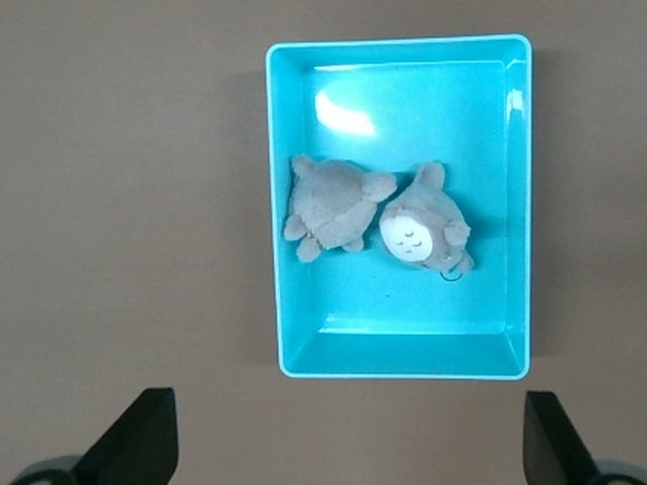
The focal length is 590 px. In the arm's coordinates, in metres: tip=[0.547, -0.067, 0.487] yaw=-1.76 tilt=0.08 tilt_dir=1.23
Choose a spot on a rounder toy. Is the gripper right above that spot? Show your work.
Rounder toy: at (332, 204)
Where the gripper would land: (411, 232)
Error right in the image ≈ -0.078 m
Error up in the image ≈ 0.029 m
Image right, in the arm's axes = (cos(yaw), sin(yaw)) = (cos(-1.76), sin(-1.76)) = (-0.188, -0.982)
Image up, in the arm's axes = (-sin(yaw), cos(yaw)) = (0.982, -0.188)
Move = error right × image right + error up × image up = -0.078 × (-0.188, -0.982) + 0.029 × (0.982, -0.188) = (0.043, 0.071) m
Target = tip + move = (0.547, -0.067) + (0.043, 0.071) = (0.590, 0.004) m
Length of the move = √(0.043² + 0.071²) = 0.083 m
Lined up (within 0.02 m)? 0.083 ≥ 0.02, so no
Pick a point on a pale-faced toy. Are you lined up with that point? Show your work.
Pale-faced toy: at (425, 236)
Where the gripper would land: (411, 232)
Error right in the image ≈ 0.014 m
Error up in the image ≈ -0.003 m
Image right, in the arm's axes = (cos(yaw), sin(yaw)) = (cos(-1.76), sin(-1.76)) = (-0.188, -0.982)
Image up, in the arm's axes = (-sin(yaw), cos(yaw)) = (0.982, -0.188)
Move = error right × image right + error up × image up = 0.014 × (-0.188, -0.982) + (-0.003) × (0.982, -0.188) = (-0.006, -0.013) m
Target = tip + move = (0.547, -0.067) + (-0.006, -0.013) = (0.541, -0.080) m
Length of the move = √((-0.006)² + (-0.013)²) = 0.014 m
Lined up (within 0.02 m)? 0.014 < 0.02, so yes
